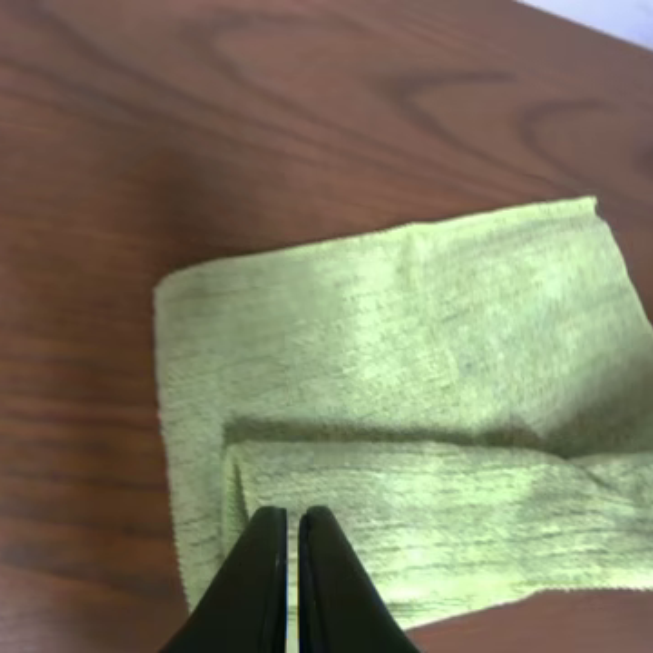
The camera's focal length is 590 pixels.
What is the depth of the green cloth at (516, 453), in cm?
29.4
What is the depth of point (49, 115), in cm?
24.7
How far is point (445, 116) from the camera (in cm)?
33.7
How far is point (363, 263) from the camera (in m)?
0.283
